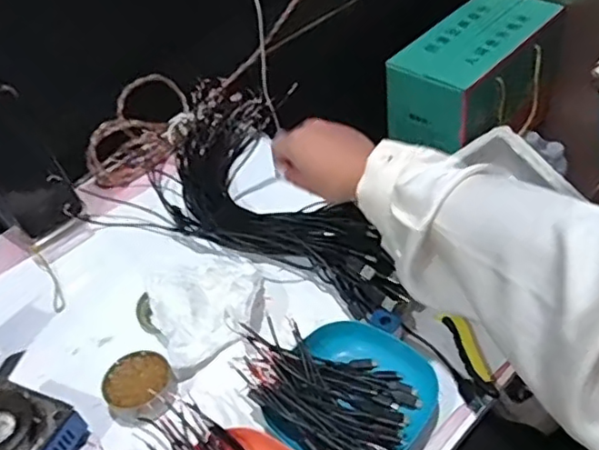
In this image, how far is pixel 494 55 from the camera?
1.02m

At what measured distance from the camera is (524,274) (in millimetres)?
409

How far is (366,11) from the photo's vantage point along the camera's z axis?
1.12 meters

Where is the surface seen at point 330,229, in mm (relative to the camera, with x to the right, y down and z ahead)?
(34, 6, 637)

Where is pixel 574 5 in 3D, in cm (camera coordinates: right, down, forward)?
(50.0, -39.2, 110.2)

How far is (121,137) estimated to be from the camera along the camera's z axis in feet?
2.70

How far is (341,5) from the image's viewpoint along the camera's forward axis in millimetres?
1101

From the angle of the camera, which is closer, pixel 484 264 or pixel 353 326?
pixel 484 264

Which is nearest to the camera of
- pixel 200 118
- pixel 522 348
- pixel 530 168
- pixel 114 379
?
pixel 522 348

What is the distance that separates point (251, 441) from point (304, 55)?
0.77m

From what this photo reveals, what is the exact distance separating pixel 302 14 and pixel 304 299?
613 millimetres

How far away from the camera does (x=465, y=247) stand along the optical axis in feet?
1.46

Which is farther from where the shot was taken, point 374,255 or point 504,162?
point 504,162

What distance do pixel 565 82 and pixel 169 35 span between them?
0.78 metres

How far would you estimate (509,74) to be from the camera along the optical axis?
1.14 meters

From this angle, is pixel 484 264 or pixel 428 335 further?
pixel 428 335

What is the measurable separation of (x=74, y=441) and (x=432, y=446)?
313mm

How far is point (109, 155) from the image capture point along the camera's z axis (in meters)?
0.82

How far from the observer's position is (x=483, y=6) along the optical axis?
1141 millimetres

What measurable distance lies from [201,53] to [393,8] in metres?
0.44

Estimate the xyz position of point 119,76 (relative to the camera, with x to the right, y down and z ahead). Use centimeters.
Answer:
(-23.4, -19.2, 83.6)

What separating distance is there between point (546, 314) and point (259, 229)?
0.34 metres

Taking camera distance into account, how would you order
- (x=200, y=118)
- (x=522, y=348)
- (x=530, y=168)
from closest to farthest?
(x=522, y=348)
(x=200, y=118)
(x=530, y=168)
